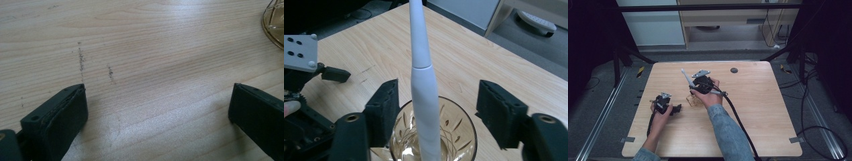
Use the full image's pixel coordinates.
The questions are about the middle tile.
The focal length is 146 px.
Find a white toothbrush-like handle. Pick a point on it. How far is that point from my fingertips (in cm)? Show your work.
Where the fingertips would meet: pixel (437, 88), depth ≈ 11.2 cm
White toothbrush-like handle: pixel (423, 87), depth ≈ 11.7 cm
Forward = object depth − fingertip depth = 11.7 − 11.2 = 0.5 cm
Right of the fingertips ≈ -1.0 cm
Down from the fingertips ≈ -0.1 cm
Straight-line distance = √(forward² + right² + down²) = √(0.5² + (-1.0)² + (-0.1)²) = 1.1 cm
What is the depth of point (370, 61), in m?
0.308
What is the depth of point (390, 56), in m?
0.321
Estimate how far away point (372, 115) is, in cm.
6.9
